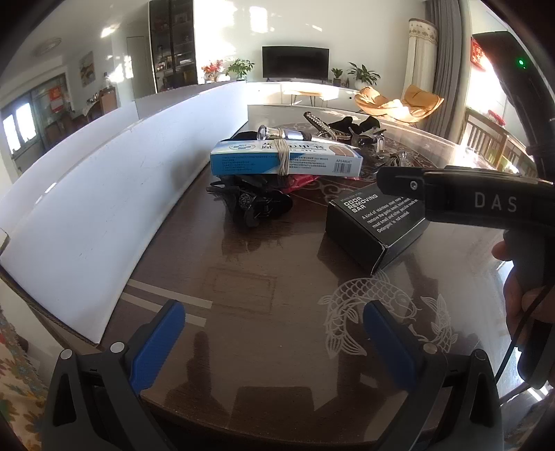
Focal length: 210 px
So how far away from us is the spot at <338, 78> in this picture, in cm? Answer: 216.6 cm, roughly.
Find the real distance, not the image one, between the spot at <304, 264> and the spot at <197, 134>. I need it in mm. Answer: 200 mm
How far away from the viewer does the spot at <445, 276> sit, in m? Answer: Approximately 0.143 m.
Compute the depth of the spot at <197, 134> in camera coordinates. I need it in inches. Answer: Its depth is about 9.0 in.
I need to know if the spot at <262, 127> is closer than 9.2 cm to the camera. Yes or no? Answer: No.
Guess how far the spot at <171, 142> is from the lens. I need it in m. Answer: Roughly 0.178 m.
